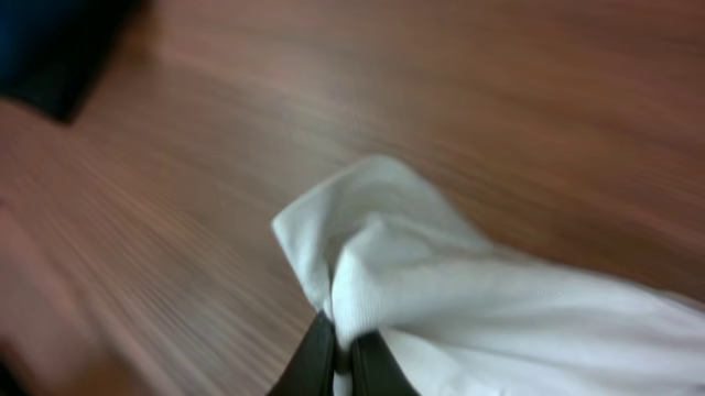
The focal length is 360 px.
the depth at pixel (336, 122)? 27.5 cm
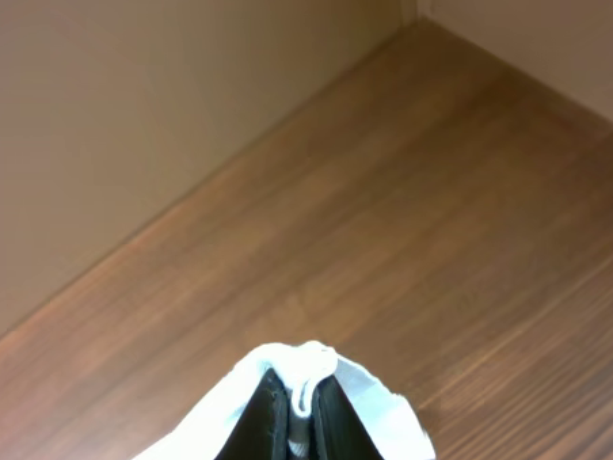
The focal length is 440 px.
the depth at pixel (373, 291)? 59.2 cm
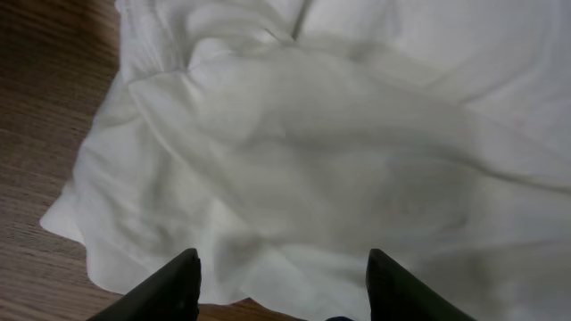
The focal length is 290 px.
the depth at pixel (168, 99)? 12.0 cm
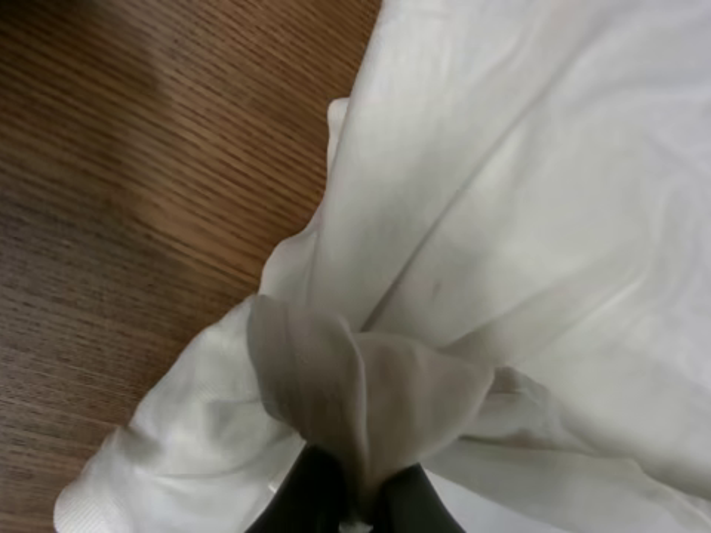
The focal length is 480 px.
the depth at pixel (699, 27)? 18.4 cm
